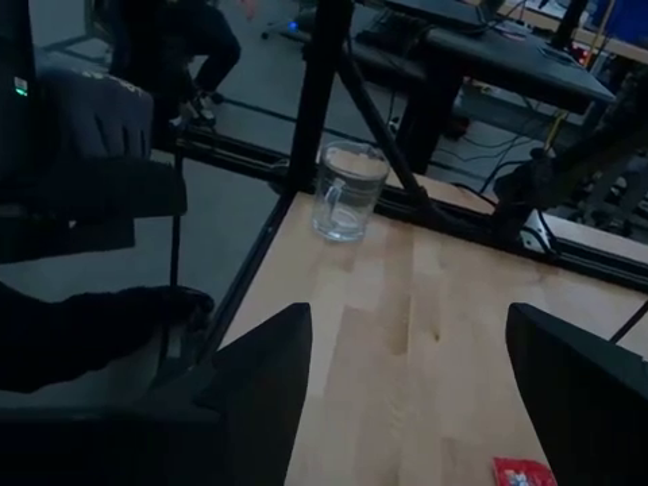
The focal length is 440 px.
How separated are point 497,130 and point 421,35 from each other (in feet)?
8.318

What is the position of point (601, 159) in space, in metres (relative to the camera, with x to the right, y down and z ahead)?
(0.368, -0.111, 0.547)

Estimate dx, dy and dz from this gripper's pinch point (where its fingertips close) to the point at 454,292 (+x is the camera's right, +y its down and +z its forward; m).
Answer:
(0.168, 0.052, 0.514)

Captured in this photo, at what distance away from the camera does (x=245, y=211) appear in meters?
1.918

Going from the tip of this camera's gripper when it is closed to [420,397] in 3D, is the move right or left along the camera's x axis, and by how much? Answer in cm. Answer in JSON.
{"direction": "right", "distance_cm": 8.5}

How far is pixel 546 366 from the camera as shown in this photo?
8.1 cm

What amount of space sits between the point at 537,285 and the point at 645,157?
2.227 meters

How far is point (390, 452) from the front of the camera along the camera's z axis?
1.368ft

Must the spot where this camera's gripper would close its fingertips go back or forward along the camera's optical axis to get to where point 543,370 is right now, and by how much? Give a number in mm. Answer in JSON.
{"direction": "back", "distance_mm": 25}

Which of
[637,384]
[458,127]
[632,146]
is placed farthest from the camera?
[458,127]

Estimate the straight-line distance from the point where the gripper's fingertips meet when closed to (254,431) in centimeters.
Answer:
5.1

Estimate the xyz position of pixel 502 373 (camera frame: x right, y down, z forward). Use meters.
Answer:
(0.220, 0.160, 0.520)

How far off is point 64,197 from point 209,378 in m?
0.183

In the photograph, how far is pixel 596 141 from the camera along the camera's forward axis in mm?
541

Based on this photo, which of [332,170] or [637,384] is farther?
[332,170]

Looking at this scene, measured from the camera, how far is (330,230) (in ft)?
2.113

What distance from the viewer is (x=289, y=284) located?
0.573 meters

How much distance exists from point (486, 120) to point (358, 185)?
7.664 ft

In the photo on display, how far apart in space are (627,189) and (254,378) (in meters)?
2.926

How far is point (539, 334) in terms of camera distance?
0.275 feet

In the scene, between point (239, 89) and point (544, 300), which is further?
point (239, 89)

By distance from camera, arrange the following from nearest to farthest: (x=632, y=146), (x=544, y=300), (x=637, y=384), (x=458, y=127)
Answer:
1. (x=637, y=384)
2. (x=632, y=146)
3. (x=544, y=300)
4. (x=458, y=127)

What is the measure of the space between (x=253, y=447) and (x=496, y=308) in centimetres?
60.5

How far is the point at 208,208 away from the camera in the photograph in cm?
188.0

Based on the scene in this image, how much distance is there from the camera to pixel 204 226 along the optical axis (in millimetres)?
1789

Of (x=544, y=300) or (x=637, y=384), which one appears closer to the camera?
(x=637, y=384)

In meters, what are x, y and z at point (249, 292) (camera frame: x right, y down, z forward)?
(-0.089, 0.060, 0.548)
